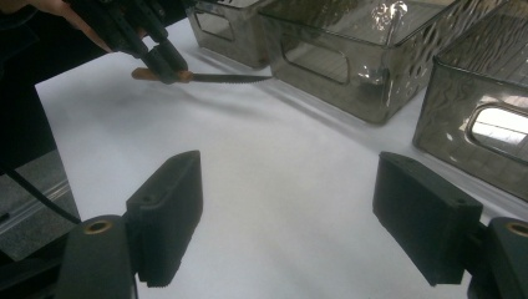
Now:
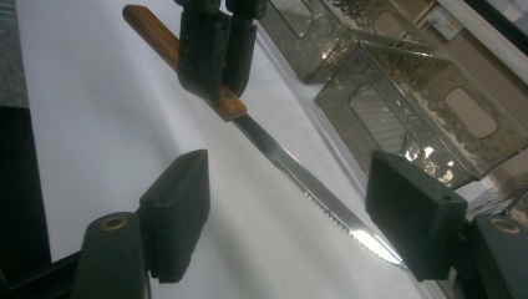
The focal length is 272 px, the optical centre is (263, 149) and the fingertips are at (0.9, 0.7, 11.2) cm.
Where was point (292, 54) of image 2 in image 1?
[240, 55]
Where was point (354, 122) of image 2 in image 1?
[303, 73]
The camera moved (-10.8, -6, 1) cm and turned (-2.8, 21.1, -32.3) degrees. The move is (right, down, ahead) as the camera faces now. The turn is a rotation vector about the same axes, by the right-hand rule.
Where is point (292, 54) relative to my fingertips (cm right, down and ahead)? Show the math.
Same point in image 1: (240, 55)
Lens distortion: small
Corrected for the turn = (240, 55) rotated by (2.8, -21.1, 32.3) degrees = (201, 7)
Disparity in x = 201 - 292 = -91 px
Pixels from centre = 201 - 263 = -62 px
Depth = (focal length · move right - pixels from centre · move ahead) / disparity = (272 · (-10.8) - (-62) · 1) / (-91) = (-2937.6 - (-62)) / (-91) = -2875.6 / (-91) = 31.6 cm
Right of the camera = (x - centre x) · depth / focal length = (292 - 263) · 31.6 / 272 = 3.4 cm
Down from the camera = (y - centre y) · depth / focal length = (54 - 149) · 31.6 / 272 = -11.0 cm
Offset = (right, down, depth) - fingertips = (3.4, -11.0, 31.6) - (0.9, 0.7, 11.2) = (2.5, -11.7, 20.4) cm
If I closed now, would that point be between the fingertips? no
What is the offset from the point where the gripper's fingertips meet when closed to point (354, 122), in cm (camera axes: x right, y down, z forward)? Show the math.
Same point in image 1: (303, 73)
Lens distortion: small
Corrected for the turn = (303, 73) rotated by (2.8, -21.1, 32.3) degrees = (245, 66)
Disparity in x = 245 - 354 = -109 px
Pixels from centre = 245 - 263 = -18 px
Depth = (focal length · move right - pixels from centre · move ahead) / disparity = (272 · (-10.8) - (-18) · 1) / (-109) = (-2937.6 - (-18)) / (-109) = -2919.6 / (-109) = 26.8 cm
Right of the camera = (x - centre x) · depth / focal length = (354 - 263) · 26.8 / 272 = 9.0 cm
Down from the camera = (y - centre y) · depth / focal length = (122 - 149) · 26.8 / 272 = -2.7 cm
Offset = (right, down, depth) - fingertips = (9.0, -2.7, 26.8) - (0.9, 0.7, 11.2) = (8.1, -3.4, 15.6) cm
If I closed now, would that point be between the fingertips? no
